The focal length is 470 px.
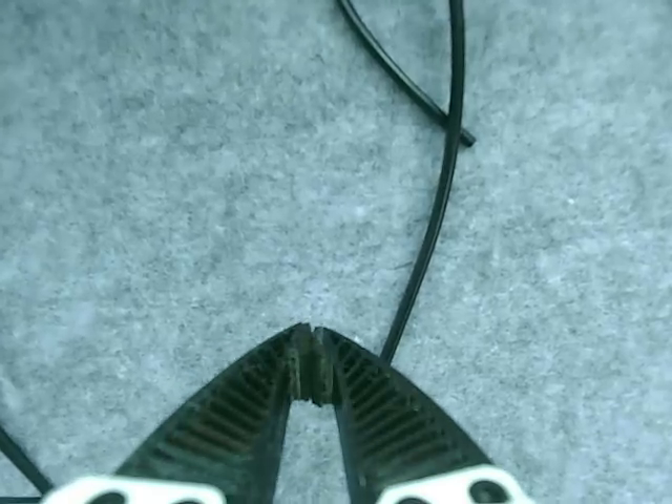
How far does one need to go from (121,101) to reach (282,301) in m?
0.074

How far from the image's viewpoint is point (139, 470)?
0.077 meters

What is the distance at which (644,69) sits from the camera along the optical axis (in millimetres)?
128

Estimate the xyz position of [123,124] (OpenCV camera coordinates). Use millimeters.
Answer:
(-65, -37, 137)

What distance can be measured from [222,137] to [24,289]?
0.259ft

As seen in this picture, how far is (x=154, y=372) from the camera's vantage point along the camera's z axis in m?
0.150

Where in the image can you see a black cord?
(424, 253)

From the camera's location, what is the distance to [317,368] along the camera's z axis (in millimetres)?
113

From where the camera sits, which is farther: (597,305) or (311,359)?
(597,305)

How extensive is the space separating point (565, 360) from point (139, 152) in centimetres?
14.1

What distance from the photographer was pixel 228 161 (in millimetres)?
138

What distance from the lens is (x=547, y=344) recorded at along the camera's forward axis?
0.143 m

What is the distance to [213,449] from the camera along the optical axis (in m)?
0.083

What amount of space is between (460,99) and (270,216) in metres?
0.062

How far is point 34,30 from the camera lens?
0.134 meters

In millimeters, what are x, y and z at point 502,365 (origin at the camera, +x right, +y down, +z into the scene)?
(47, 35, 145)

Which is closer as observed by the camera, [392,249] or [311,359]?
[311,359]
